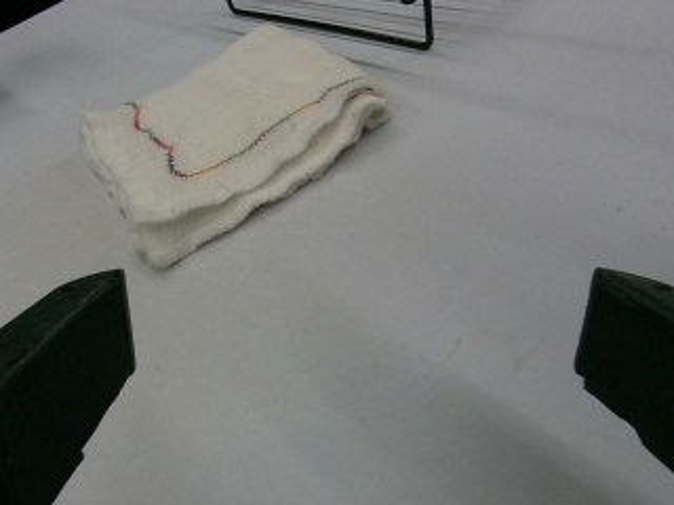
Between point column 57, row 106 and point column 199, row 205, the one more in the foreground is point column 199, row 205.
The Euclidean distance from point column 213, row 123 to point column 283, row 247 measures 3.6 inches.
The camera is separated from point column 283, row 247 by 7.6 inches.
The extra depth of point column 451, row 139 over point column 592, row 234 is 2.0 inches.
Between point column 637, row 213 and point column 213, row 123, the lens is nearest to point column 637, row 213.
